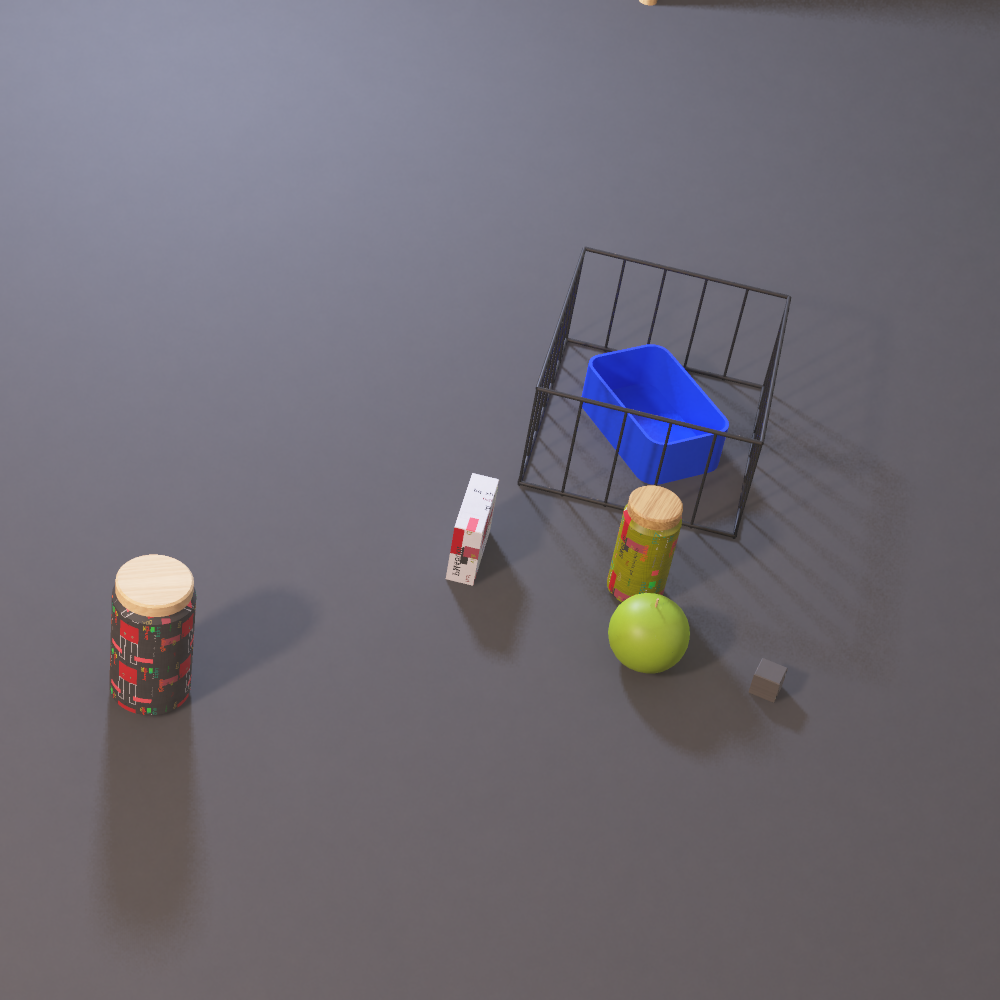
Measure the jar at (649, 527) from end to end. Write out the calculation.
Actual span ≈ 11.8 cm
Edge pixels: (633, 595), (660, 487)
Apparent span = sqrt((660 - 633)^2 + (595 - 487)^2) = 111 px
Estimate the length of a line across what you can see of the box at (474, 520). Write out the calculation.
Actual span ≈ 11.3 cm
Edge pixels: (459, 581), (485, 476)
Apparent span = sqrt((485 - 459)^2 + (581 - 476)^2) = 108 px
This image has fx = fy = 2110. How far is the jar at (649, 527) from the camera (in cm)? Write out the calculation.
Distance from the camera = focal length * actual span / apparent span = 2110 * 11.8 / 111 = 224.3 cm
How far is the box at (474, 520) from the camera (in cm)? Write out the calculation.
Distance from the camera = focal length * actual span / apparent span = 2110 * 11.3 / 108 = 220.8 cm
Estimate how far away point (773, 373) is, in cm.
231.6
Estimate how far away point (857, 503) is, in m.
2.39
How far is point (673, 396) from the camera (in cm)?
246.1
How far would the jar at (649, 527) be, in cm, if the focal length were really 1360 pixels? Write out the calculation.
Distance from the camera = focal length * actual span / apparent span = 1360 * 11.8 / 111 = 144.6 cm
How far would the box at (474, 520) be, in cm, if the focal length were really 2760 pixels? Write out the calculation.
Distance from the camera = focal length * actual span / apparent span = 2760 * 11.3 / 108 = 288.8 cm
